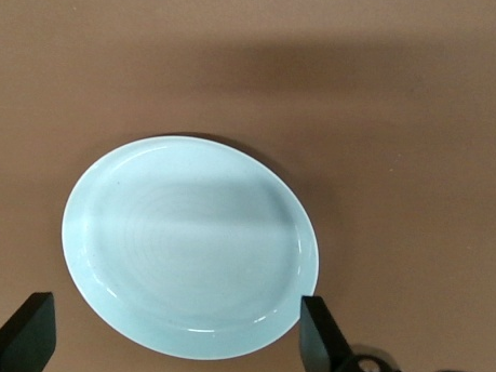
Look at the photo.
### How much space is there between your fingertips and the plate at pixel (190, 243)? No need to be exact. Answer in a sentence.
The distance from the fingertips to the plate at pixel (190, 243) is 15cm.

